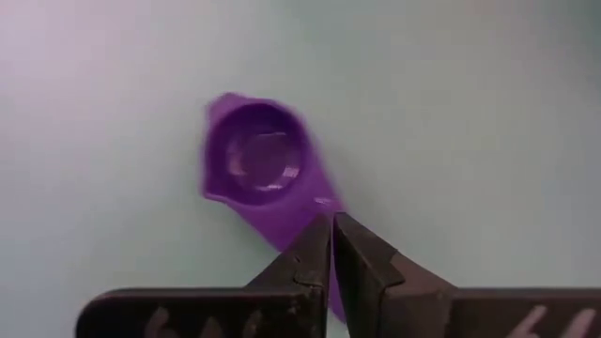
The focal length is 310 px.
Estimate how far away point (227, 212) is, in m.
0.161
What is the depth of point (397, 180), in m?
0.161
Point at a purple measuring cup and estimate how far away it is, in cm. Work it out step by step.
Location: (266, 178)
Opposite edges: (212, 199), (307, 134)
Span in pixels = √((307 - 212)² + (199 - 134)²) = 115 px
True span ≈ 5.4 cm
Depth = focal length × true span / span in pixels = 310 × 5.4 / 115 = 14.6 cm
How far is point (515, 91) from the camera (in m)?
0.165
